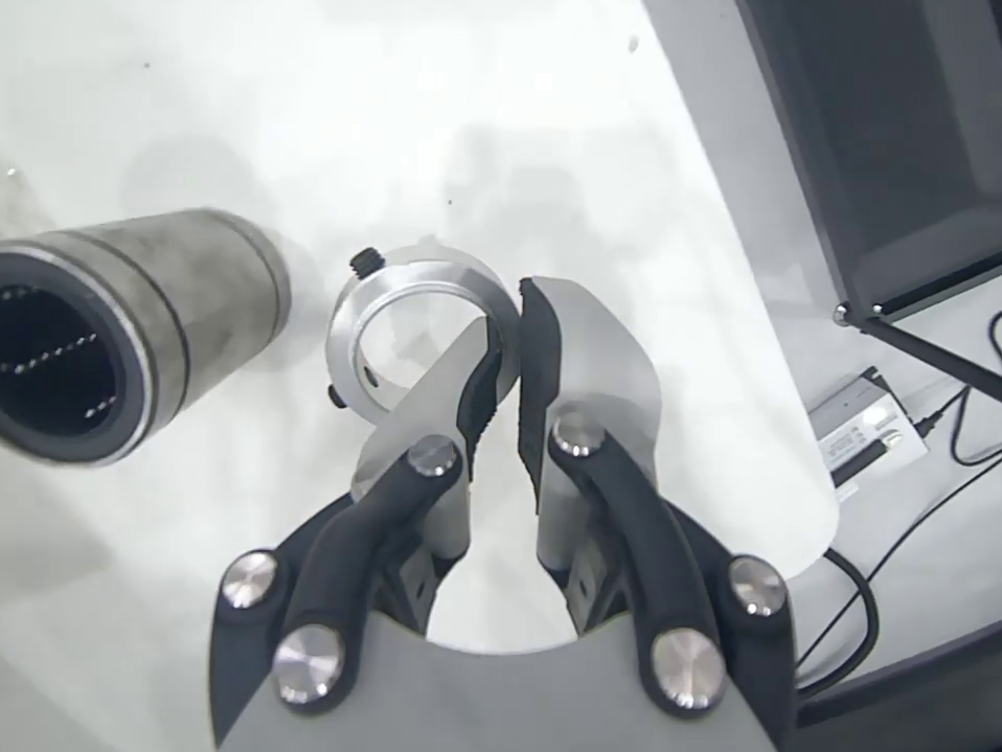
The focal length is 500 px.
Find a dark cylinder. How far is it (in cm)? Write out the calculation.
Pixel: (72, 342)
Endpoints: (99, 226), (134, 448)
Size in the image = sqrt((134 - 99)^2 + (448 - 226)^2) = 225 px
True size: about 4.9 cm
Depth = focal length * true size / size in the image = 500 * 4.9 / 225 = 10.9 cm
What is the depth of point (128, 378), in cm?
9.9
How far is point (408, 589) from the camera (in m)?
0.08
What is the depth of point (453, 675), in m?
0.06
